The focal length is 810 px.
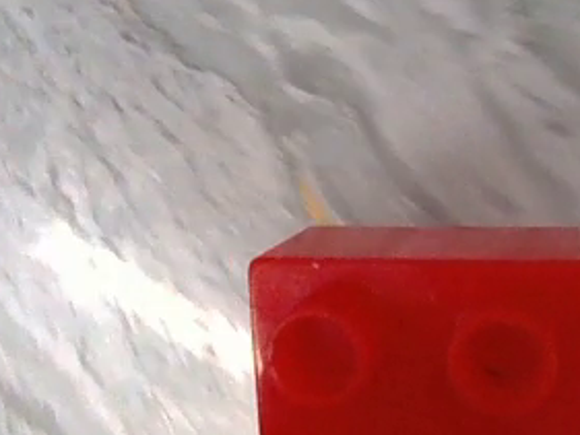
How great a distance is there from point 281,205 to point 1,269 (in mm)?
44

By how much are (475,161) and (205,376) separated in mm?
51

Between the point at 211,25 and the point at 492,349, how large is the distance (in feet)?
0.214

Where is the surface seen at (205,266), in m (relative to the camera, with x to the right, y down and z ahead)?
(-0.012, 0.007, 0.119)

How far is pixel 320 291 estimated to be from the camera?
6.9cm

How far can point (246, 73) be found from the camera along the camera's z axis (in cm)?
11.2

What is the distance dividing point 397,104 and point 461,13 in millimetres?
14

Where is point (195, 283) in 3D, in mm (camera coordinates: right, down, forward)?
(-13, 10, 120)

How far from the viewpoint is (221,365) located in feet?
0.399

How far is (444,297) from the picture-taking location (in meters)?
0.066

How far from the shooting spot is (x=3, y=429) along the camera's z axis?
0.133 meters

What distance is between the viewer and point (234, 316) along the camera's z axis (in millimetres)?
120

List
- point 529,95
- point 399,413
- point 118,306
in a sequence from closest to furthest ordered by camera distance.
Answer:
point 399,413, point 529,95, point 118,306

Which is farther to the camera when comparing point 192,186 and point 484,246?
point 192,186

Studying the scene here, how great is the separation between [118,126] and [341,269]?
0.196ft

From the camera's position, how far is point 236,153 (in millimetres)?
115

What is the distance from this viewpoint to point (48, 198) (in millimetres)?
123

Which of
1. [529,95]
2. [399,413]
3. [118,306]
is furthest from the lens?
[118,306]

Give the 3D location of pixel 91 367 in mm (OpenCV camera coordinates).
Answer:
(-30, 23, 127)

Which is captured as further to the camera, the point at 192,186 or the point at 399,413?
the point at 192,186

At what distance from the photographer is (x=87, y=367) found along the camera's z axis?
5.01 inches

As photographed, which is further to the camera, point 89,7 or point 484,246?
point 89,7
